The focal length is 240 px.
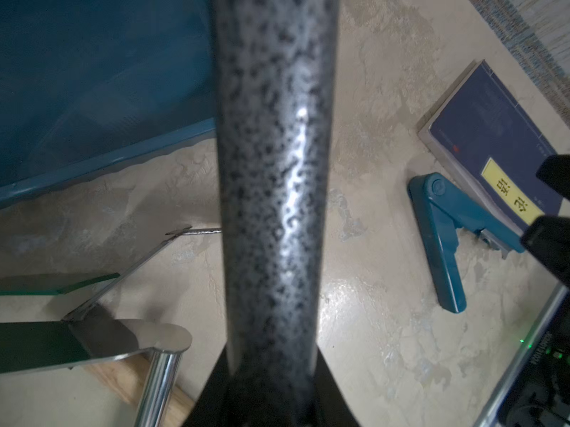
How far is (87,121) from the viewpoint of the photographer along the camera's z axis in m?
0.207

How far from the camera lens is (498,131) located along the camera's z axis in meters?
0.302

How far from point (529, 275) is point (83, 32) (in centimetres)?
55.3

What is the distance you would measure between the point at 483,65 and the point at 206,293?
1.350 feet

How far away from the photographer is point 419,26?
289 millimetres

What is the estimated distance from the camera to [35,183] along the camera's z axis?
0.444 ft

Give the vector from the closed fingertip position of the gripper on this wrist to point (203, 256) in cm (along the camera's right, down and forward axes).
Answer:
(-7.4, -1.0, 13.0)

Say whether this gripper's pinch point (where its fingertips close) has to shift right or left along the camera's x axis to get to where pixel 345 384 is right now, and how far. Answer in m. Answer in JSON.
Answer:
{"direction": "right", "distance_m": 0.066}

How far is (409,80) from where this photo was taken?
0.283 metres

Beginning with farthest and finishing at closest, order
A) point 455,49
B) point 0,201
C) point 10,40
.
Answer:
1. point 455,49
2. point 10,40
3. point 0,201

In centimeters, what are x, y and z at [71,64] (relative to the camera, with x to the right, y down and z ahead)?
(-19.3, -12.6, 20.4)

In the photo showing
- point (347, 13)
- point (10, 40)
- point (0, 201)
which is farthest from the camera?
point (347, 13)

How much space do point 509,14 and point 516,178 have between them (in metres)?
0.236

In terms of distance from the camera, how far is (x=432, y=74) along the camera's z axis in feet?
0.957

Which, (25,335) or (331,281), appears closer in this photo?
(25,335)

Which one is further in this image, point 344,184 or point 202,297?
point 344,184

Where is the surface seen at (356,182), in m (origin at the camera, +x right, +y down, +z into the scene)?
(0.076, -0.032, 0.263)

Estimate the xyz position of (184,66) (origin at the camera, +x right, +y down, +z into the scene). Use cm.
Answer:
(-9.9, -13.6, 22.7)

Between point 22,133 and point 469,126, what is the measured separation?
455 millimetres

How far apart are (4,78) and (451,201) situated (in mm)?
438

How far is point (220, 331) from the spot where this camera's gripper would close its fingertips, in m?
0.155

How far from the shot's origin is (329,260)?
25.4cm

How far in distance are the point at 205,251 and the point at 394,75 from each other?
0.279 meters

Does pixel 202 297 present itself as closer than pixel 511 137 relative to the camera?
Yes

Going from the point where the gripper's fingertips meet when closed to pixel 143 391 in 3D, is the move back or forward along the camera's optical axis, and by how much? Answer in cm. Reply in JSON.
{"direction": "forward", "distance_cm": 7.9}

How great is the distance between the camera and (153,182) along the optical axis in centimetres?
21.8

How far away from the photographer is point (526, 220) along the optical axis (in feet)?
0.967
